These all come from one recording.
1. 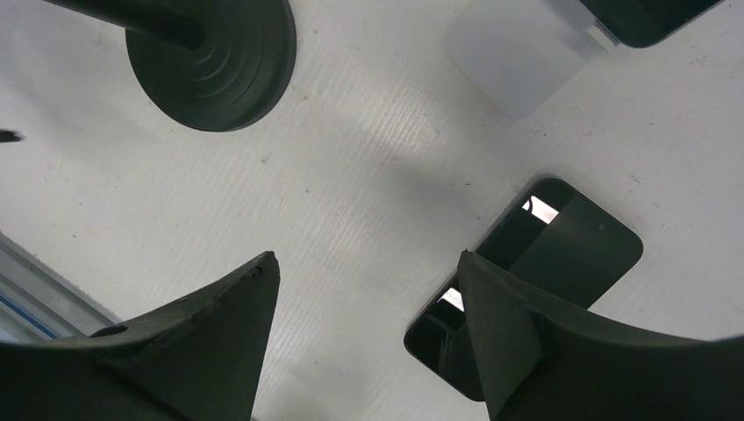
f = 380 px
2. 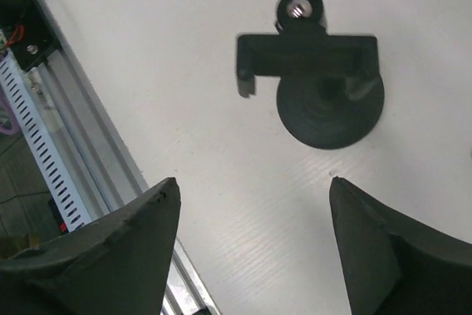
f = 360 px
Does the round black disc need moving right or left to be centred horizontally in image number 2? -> left
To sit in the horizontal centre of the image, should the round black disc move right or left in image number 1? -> right
